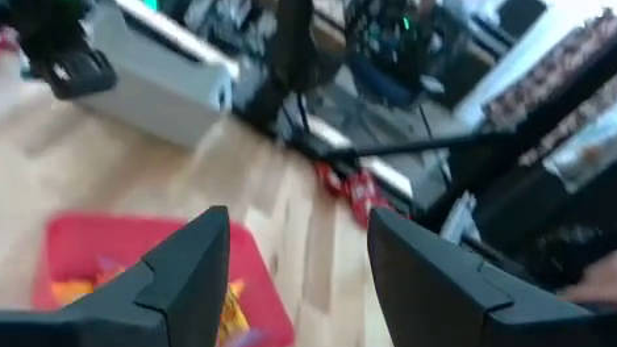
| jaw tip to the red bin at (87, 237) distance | 28 cm |
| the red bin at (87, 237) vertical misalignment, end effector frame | down 12 cm |
